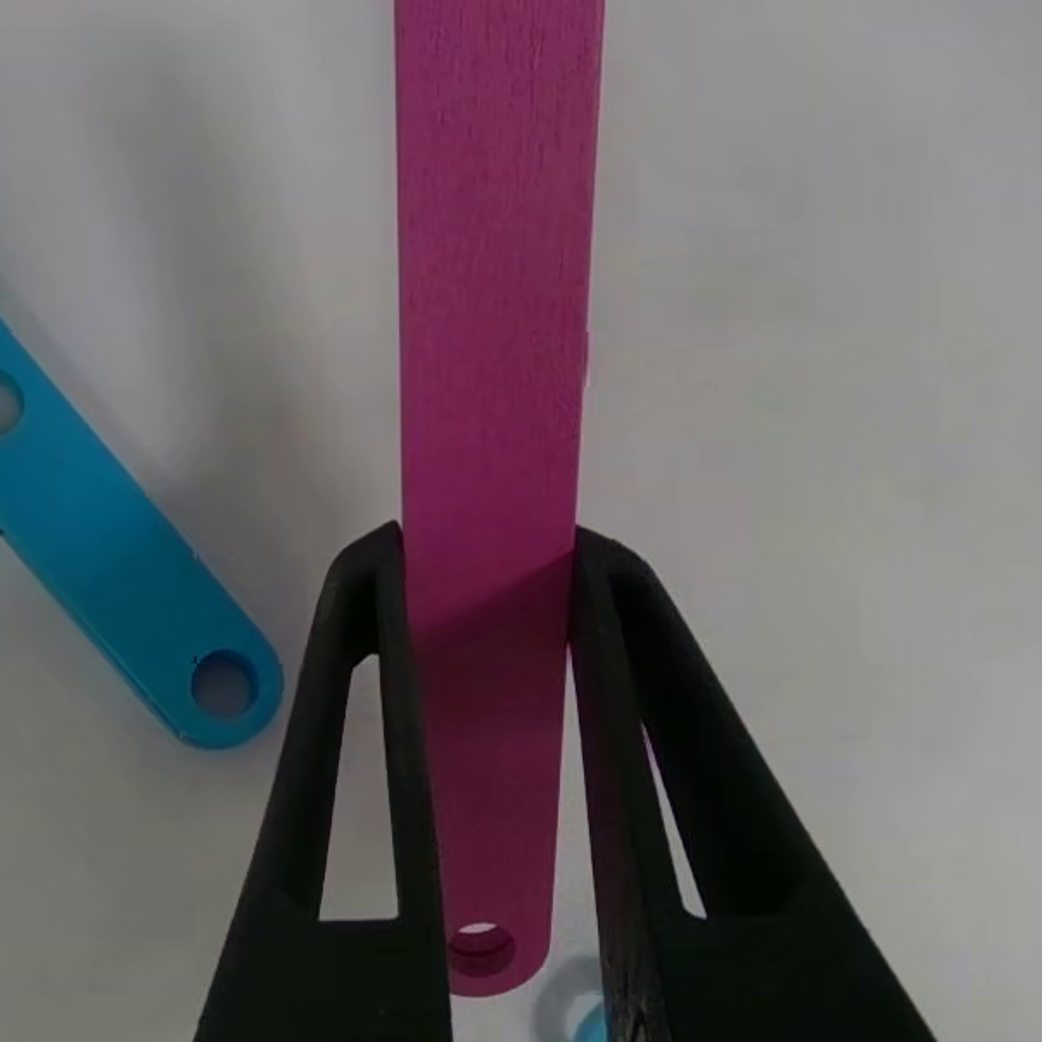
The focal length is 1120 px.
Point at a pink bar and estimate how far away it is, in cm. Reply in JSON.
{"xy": [498, 57], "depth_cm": 9.6}
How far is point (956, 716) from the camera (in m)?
0.216
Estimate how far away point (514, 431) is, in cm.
11.0
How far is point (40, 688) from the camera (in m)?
0.156
